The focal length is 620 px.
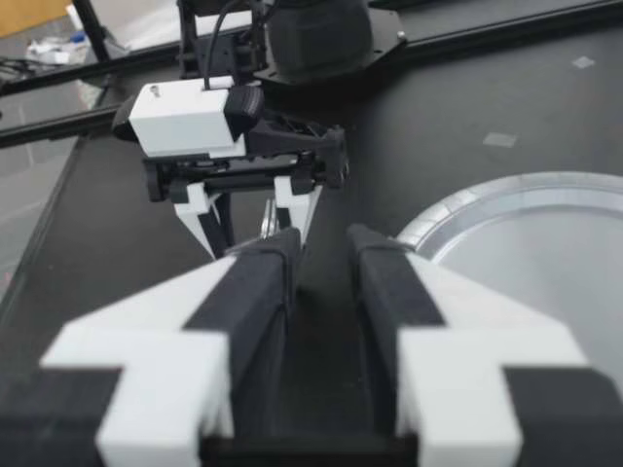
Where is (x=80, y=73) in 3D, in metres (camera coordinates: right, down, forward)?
(-0.332, -0.246, 0.902)

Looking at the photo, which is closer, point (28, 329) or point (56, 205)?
point (28, 329)

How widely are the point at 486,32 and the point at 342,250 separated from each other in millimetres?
368

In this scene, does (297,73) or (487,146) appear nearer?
(487,146)

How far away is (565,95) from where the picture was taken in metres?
0.596

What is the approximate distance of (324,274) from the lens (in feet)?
1.561

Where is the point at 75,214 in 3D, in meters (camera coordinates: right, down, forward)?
(-0.234, -0.028, 0.624)

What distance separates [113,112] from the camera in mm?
765

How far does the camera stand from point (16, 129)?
78.3cm

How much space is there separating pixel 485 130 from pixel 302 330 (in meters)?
0.277

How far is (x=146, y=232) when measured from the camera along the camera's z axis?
0.574 m

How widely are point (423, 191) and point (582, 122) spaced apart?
16.4cm

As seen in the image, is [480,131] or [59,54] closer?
[480,131]

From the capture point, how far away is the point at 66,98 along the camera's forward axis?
0.860 meters

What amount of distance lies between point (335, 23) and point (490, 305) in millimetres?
654

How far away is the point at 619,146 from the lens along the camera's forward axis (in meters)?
0.519

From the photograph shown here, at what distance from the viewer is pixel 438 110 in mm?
626

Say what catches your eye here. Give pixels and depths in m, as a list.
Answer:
- plate (506, 195): 0.483 m
